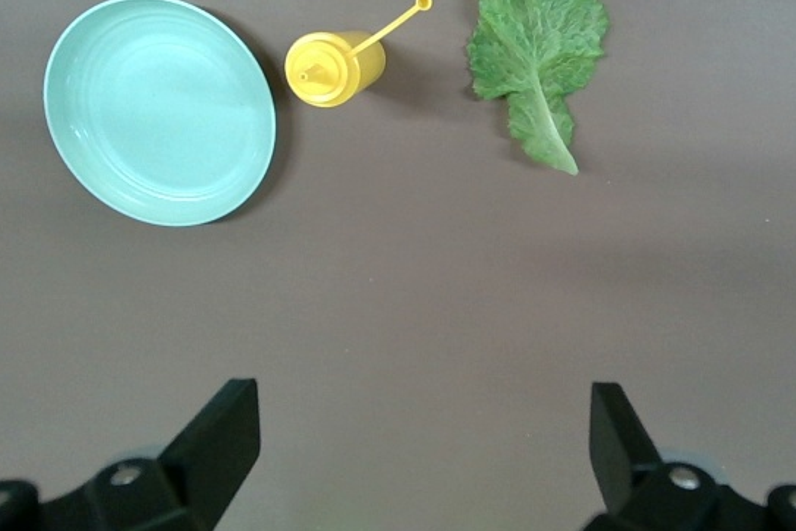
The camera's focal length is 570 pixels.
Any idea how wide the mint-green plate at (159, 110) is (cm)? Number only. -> 20
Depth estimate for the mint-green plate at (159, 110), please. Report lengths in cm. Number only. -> 50
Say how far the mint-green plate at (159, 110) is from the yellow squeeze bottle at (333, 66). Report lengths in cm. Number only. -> 24
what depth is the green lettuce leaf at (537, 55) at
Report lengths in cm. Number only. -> 47
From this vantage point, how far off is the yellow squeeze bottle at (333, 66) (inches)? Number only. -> 14
